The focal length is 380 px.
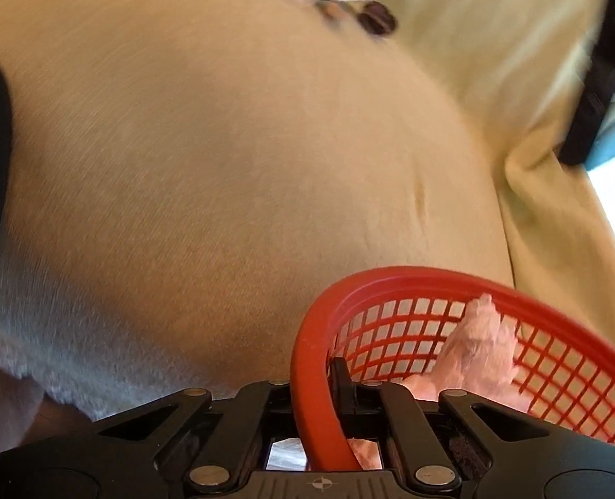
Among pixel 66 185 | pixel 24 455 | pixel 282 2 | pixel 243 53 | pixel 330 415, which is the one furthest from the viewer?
pixel 282 2

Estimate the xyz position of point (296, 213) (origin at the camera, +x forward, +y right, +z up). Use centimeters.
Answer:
(22.9, -0.7, 2.2)

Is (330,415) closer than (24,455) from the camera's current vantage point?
No

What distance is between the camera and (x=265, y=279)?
197mm

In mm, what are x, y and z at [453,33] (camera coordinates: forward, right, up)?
(523, 233, 358)

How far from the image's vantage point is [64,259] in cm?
14.2

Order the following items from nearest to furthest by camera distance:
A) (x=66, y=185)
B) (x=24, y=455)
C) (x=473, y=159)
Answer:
(x=24, y=455), (x=66, y=185), (x=473, y=159)

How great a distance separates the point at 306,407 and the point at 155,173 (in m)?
0.139

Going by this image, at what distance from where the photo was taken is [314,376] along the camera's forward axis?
0.092 metres

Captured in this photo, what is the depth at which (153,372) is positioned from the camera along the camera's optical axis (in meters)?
0.169

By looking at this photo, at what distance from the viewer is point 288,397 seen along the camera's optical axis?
0.091 meters

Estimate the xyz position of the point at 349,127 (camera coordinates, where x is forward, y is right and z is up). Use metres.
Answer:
(0.313, 0.035, 0.104)

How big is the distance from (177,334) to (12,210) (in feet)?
0.319

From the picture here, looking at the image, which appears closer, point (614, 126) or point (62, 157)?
point (62, 157)

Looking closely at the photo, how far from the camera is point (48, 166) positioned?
139 mm

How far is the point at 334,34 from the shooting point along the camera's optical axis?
0.387m

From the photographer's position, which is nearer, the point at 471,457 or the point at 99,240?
the point at 471,457

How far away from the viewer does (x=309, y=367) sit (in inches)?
3.75

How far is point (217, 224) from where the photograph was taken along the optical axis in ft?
0.620

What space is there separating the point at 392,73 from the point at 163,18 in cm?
33.3

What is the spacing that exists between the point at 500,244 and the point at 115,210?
507 millimetres

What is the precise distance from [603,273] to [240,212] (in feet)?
1.567

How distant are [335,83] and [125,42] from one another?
0.199m
